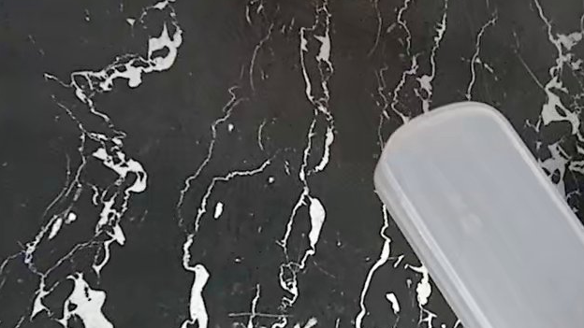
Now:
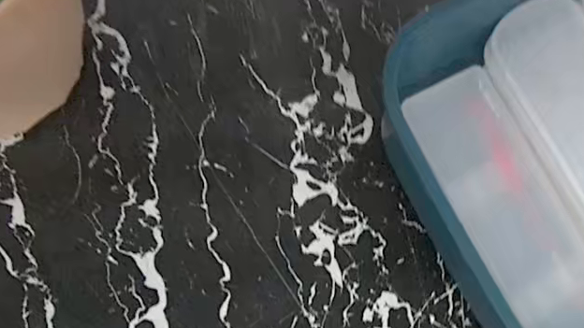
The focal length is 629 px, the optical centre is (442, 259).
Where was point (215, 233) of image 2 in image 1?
hidden
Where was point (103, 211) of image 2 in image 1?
[388, 72]
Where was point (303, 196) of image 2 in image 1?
[550, 117]
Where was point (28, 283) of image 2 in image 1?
[319, 110]
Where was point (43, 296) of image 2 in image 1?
[327, 125]
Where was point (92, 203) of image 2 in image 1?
[382, 62]
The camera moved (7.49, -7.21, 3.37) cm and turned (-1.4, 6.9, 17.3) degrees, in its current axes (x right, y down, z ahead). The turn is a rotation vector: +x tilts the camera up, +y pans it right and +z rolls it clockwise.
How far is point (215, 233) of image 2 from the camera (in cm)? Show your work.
In image 1: hidden, so can't triangulate
Estimated depth ≈ 36.0 cm
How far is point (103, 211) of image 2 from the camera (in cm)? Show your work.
In image 1: (388, 72)
Lens distortion: small, but non-square pixels can throw off triangulation
Estimated depth ≈ 34.4 cm
